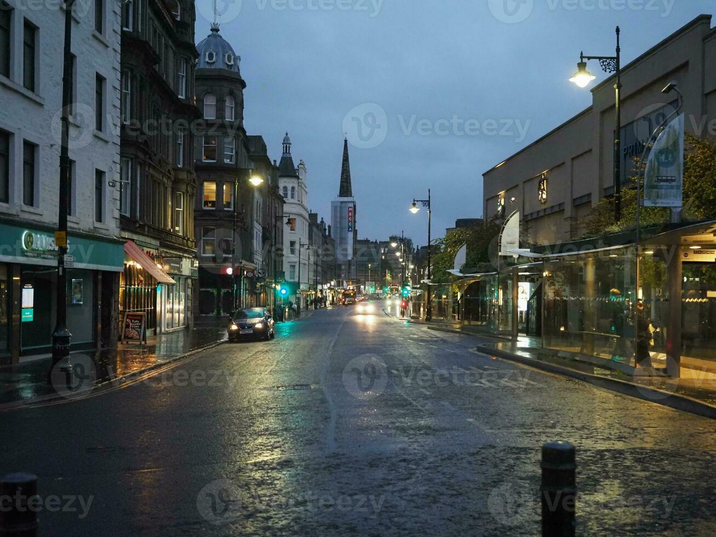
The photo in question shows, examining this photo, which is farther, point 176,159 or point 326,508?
point 176,159

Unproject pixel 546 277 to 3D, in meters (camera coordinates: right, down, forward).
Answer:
(6.24, 0.30, 23.47)

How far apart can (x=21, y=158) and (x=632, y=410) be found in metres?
16.8

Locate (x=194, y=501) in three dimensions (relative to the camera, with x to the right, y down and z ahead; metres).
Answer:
(-1.57, 2.23, 6.78)

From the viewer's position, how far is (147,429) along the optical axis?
10.5m

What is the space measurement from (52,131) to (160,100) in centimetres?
1415

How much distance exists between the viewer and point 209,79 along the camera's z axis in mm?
56844

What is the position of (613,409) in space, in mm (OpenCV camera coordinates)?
(4457, 2453, 12383)

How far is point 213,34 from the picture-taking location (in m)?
60.0

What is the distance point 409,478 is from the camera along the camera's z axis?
7.56 m

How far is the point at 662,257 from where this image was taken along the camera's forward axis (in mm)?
17141

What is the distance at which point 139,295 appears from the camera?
31.5 meters

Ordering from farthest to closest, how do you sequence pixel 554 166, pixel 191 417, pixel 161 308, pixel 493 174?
1. pixel 493 174
2. pixel 554 166
3. pixel 161 308
4. pixel 191 417

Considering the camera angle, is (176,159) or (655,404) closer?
(655,404)

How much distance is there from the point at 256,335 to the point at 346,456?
23.6m

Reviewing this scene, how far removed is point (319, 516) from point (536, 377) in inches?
473

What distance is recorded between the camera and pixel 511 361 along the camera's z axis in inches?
859

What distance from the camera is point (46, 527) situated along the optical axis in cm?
608

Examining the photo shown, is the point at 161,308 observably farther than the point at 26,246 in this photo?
Yes

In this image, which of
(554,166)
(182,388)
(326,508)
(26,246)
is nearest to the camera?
(326,508)

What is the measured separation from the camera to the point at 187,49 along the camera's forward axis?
1554 inches

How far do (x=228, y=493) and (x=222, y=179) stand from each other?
51.9 meters

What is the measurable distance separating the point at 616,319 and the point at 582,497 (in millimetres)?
12343
